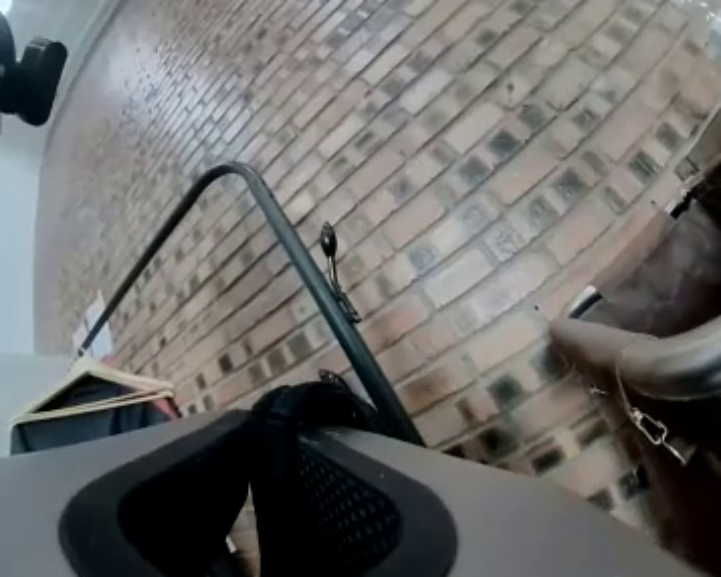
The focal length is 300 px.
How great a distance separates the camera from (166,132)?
91.7 centimetres

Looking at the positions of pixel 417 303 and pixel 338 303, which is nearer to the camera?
pixel 338 303

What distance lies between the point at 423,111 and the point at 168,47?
1419 millimetres

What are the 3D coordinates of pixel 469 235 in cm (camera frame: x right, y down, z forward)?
(18.3, -8.5, 51.5)

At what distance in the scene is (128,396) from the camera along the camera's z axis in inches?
26.65

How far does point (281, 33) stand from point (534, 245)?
0.880 meters

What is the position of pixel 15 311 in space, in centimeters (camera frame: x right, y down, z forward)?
(-272.2, 29.8, 149.3)

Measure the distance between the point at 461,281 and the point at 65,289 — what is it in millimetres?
1984

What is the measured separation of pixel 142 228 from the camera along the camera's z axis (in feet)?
2.999

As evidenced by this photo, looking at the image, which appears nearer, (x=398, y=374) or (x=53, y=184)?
(x=398, y=374)

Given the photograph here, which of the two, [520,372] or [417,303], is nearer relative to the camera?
[520,372]

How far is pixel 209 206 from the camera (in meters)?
0.768

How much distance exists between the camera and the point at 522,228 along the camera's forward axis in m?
0.485

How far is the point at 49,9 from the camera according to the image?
1512mm

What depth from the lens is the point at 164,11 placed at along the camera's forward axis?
1.160 m

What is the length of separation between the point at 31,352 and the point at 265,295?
2.481 m

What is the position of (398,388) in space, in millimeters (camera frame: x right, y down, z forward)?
(69, 172, 540)

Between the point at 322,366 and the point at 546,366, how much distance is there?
383 millimetres

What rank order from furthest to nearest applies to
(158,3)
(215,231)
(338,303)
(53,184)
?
(53,184) > (158,3) > (215,231) > (338,303)

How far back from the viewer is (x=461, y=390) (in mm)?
502

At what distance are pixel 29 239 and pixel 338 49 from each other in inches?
130.66

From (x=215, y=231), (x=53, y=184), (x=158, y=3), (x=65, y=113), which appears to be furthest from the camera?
(x=65, y=113)

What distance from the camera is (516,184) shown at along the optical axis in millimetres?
491
